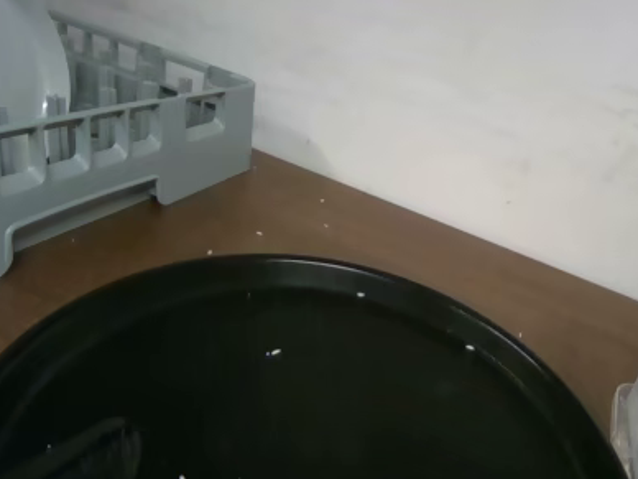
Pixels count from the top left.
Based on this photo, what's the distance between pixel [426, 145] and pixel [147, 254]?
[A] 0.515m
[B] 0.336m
[B]
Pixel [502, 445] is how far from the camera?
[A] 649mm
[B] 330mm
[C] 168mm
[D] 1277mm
[B]
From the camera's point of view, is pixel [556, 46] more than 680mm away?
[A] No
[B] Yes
[A]
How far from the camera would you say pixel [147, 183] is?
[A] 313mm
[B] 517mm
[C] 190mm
[B]
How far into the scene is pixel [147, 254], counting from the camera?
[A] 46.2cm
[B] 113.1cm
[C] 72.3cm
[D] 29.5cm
[A]
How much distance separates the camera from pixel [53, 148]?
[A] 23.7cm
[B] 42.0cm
[B]
